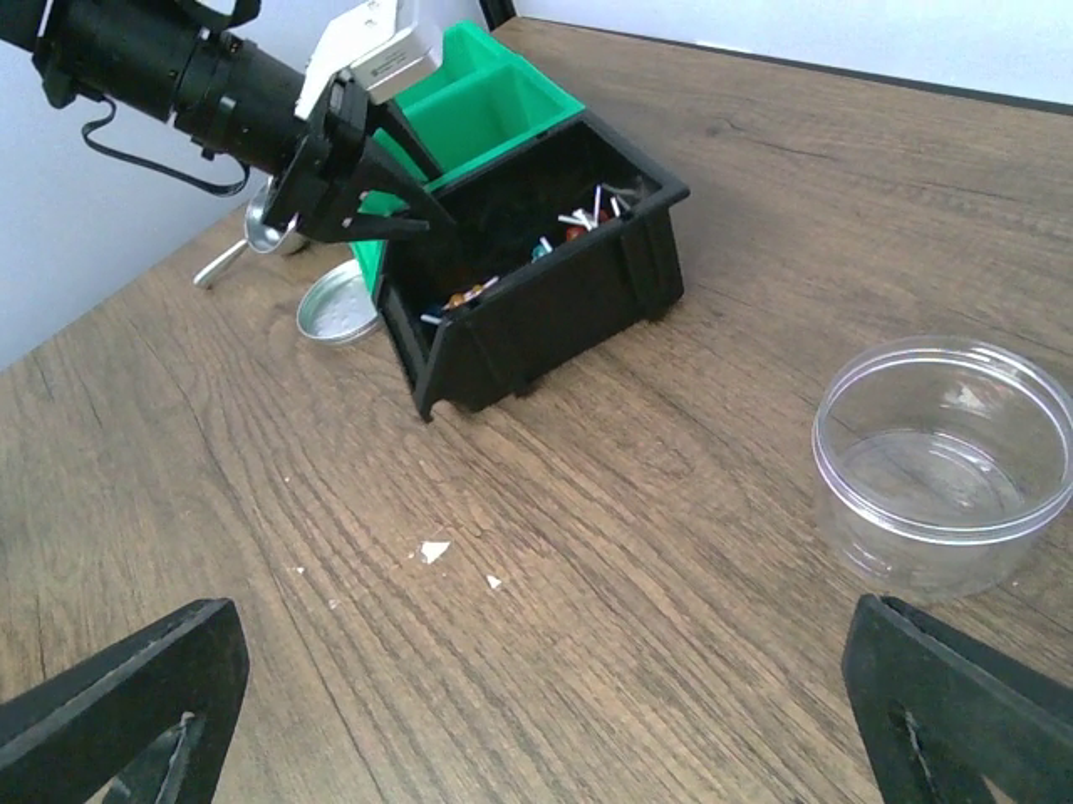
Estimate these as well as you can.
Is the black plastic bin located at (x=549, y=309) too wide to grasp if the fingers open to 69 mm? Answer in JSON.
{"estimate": true}
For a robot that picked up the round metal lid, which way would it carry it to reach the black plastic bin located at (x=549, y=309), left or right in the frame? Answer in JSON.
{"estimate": "right"}
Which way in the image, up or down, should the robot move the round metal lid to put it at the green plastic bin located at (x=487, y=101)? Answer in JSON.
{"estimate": "up"}
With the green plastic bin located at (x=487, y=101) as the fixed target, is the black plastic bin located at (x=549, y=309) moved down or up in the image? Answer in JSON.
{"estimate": "up"}
